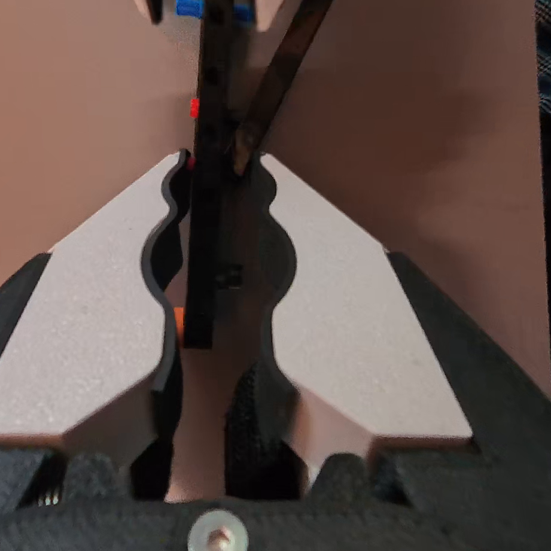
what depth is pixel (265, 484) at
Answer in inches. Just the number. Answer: 6.7
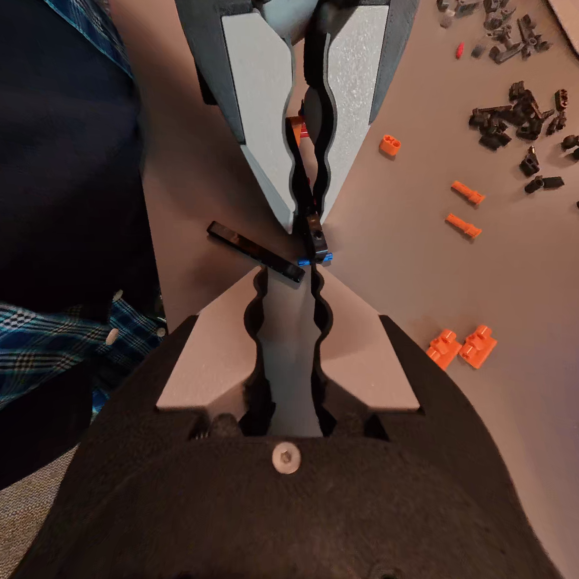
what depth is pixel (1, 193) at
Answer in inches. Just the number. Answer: 4.0
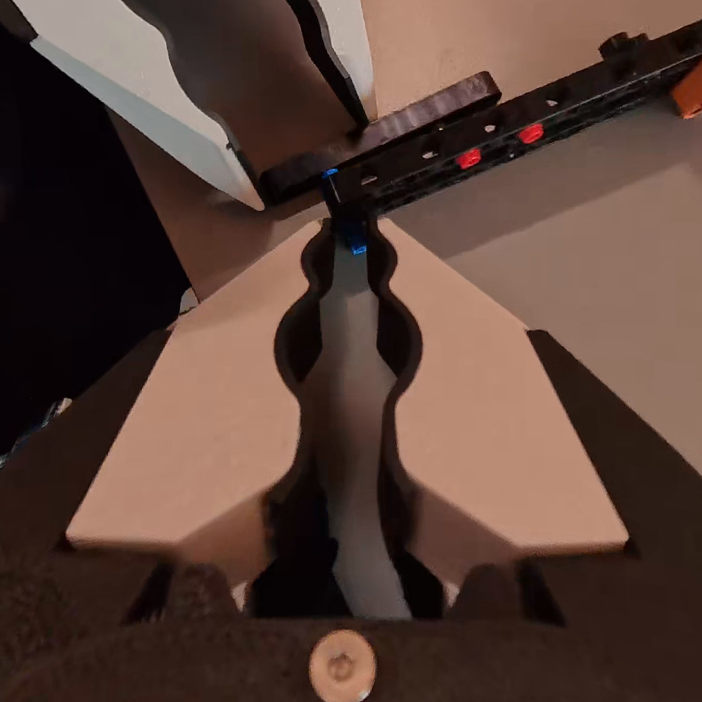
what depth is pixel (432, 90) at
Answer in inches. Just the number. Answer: 6.2
